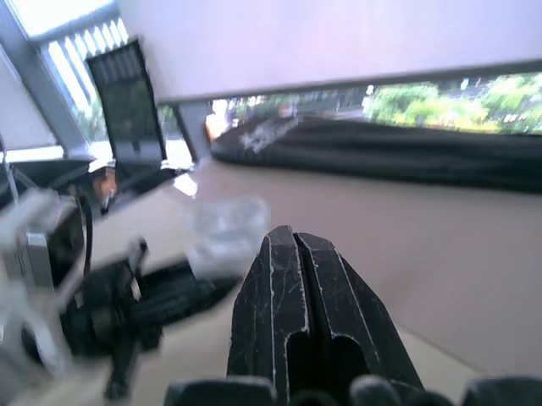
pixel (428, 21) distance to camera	67.6 cm
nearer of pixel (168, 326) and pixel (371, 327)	Pixel (371, 327)
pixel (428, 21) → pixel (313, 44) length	28.3 cm
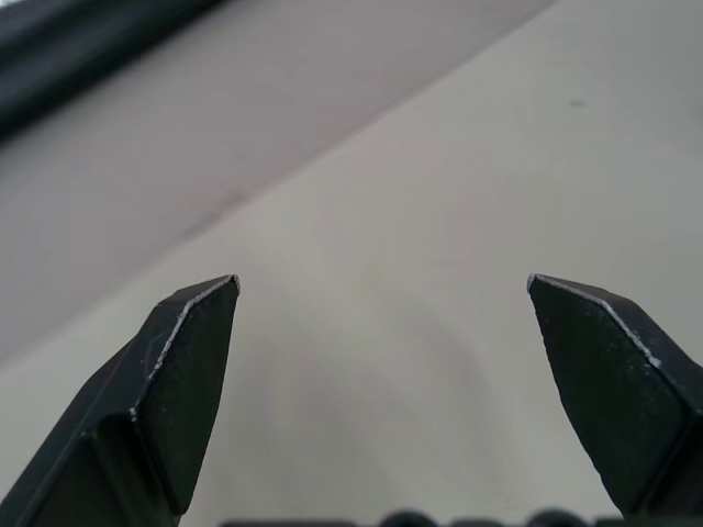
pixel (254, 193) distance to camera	20.5 cm
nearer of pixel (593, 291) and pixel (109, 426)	Pixel (109, 426)
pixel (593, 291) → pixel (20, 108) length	33.9 cm
